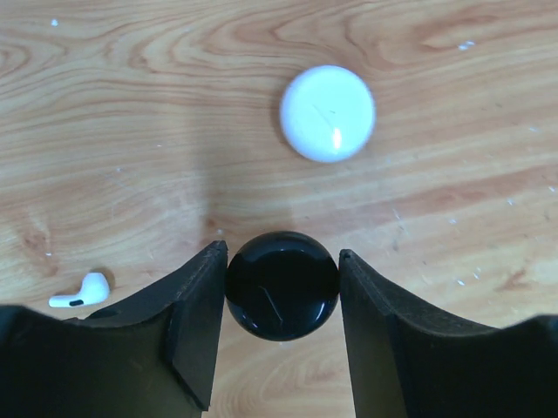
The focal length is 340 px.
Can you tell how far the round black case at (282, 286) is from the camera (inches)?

That's 5.3 in.

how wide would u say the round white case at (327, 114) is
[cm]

Probably around 4.9 cm.

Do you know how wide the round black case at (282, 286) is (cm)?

Just about 4.7 cm.

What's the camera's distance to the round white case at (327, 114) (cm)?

It's 17.1 cm away.

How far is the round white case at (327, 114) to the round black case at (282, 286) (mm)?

Around 89 mm, point to point.

